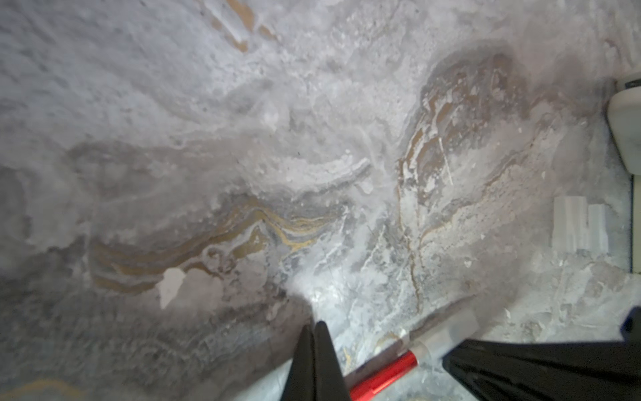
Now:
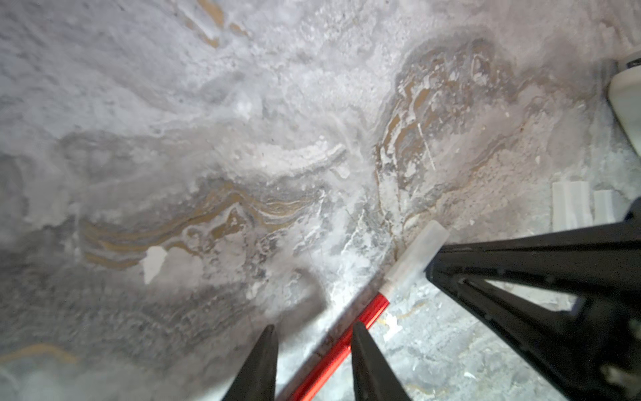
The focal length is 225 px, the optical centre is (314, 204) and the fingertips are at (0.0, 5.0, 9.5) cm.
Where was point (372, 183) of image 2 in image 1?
[393, 198]
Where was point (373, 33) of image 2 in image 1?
[402, 43]
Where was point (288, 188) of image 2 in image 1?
[312, 204]
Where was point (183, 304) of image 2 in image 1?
[201, 328]
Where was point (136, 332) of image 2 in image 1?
[150, 361]
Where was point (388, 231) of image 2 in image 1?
[406, 246]
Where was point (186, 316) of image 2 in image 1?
[204, 341]
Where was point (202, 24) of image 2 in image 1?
[230, 26]
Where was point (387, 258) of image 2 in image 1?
[404, 273]
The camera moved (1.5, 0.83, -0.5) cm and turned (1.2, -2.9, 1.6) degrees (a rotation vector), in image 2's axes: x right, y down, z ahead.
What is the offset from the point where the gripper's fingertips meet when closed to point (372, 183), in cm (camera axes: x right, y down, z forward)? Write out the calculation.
Same point in image 1: (393, 198)
Lens distortion: small
Without the rotation = (393, 198) rotated by (-1.2, 2.9, -1.6) degrees = (406, 200)
Parallax in x = 406 - 372 = 34 px
Pixels from centre = 406 - 314 = 92 px
Depth = (focal length * move right - pixels from centre * move ahead) / parallax = (225 * 1.5 - 92 * (-0.5)) / 34 = (337.5 - (-46)) / 34 = 383.5 / 34 = 11.3 cm
Right of the camera = (x - centre x) * depth / focal length = (372 - 314) * 11.3 / 225 = 2.9 cm
Down from the camera = (y - centre y) * depth / focal length = (183 - 204) * 11.3 / 225 = -1.1 cm
Offset = (right, down, depth) - fingertips = (2.9, -1.1, 11.3) - (0.0, 5.0, 9.5) = (2.9, -6.1, 1.8) cm
Would closing now pinch that exact spot? no
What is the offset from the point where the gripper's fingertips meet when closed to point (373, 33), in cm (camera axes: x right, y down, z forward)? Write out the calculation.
Same point in image 1: (402, 43)
Lens distortion: small
Without the rotation = (402, 43) rotated by (-1.2, 2.9, -1.6) degrees = (409, 44)
Parallax in x = 409 - 373 = 36 px
Pixels from centre = 409 - 314 = 95 px
Depth = (focal length * move right - pixels from centre * move ahead) / parallax = (225 * 1.5 - 95 * (-0.5)) / 36 = (337.5 - (-47.5)) / 36 = 385 / 36 = 10.7 cm
Right of the camera ~ 2.8 cm
Down from the camera ~ -7.7 cm
Offset = (right, down, depth) - fingertips = (2.8, -7.7, 10.7) - (0.0, 5.0, 9.5) = (2.8, -12.7, 1.2) cm
Would closing now pinch that exact spot? no
